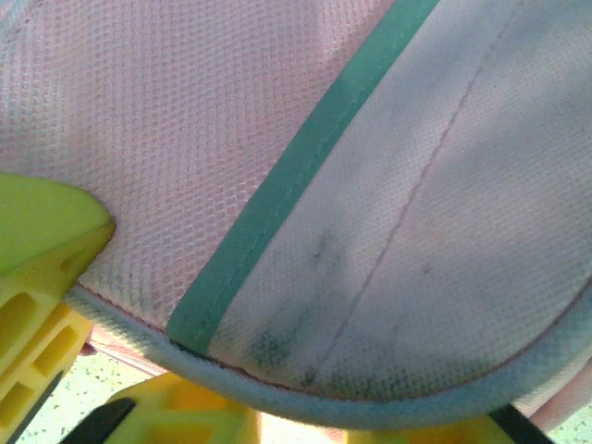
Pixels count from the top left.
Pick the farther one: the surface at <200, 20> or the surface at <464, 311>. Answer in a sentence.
The farther one is the surface at <200, 20>.
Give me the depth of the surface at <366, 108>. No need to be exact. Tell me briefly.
0.08 meters from the camera.
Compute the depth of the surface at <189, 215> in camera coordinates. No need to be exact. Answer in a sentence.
It's 0.08 meters away.
